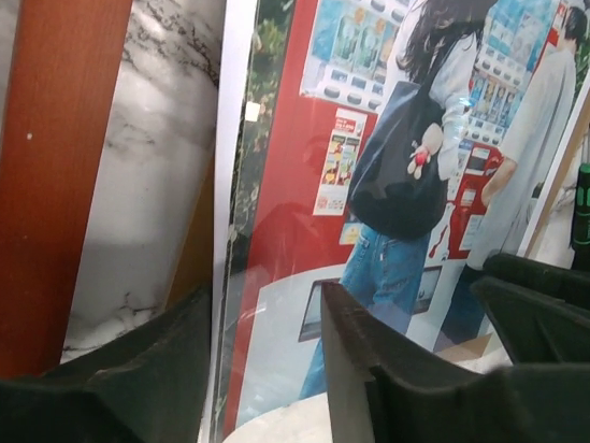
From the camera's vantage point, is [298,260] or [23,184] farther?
[298,260]

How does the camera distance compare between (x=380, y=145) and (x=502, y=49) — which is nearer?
(x=380, y=145)

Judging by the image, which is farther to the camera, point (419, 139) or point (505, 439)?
point (419, 139)

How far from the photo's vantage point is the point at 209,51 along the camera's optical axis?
0.425 ft

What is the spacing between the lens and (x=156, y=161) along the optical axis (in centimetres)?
13.0

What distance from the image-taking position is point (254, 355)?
17.8 cm

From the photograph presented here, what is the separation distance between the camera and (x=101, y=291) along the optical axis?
132 mm

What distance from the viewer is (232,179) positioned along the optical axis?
0.143 meters

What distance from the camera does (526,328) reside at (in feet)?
0.785

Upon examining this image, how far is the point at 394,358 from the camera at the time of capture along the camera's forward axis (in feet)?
0.269

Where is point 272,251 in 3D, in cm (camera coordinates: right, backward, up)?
(-0.9, -16.5, -1.2)

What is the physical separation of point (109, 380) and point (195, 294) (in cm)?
7.2

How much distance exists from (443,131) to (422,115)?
21mm

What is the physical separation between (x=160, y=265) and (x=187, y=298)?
1.9 cm

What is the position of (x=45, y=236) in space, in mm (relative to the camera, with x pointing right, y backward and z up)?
(-60, -100, -4)

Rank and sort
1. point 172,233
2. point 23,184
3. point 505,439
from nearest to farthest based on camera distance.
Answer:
point 505,439 < point 23,184 < point 172,233

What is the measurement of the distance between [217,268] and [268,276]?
0.080 feet

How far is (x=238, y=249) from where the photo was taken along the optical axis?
0.154 metres

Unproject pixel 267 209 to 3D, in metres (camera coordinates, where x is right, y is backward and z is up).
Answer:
(-0.010, -0.156, 0.004)

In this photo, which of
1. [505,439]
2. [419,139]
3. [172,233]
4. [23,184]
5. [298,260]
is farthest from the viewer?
[419,139]

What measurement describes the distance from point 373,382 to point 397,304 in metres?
0.170

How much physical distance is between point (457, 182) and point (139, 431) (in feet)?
0.674

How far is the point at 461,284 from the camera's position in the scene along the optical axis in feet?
0.924
